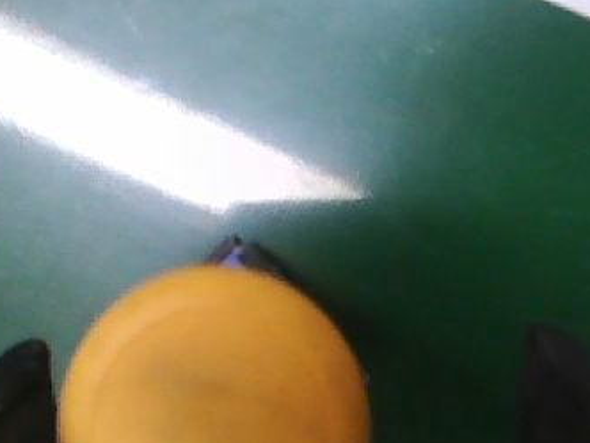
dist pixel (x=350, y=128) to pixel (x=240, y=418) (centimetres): 9.8
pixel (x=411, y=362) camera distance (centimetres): 18.0
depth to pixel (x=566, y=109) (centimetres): 18.0
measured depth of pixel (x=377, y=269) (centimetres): 18.1
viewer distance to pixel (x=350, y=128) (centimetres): 18.1
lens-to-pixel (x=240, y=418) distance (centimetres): 9.3
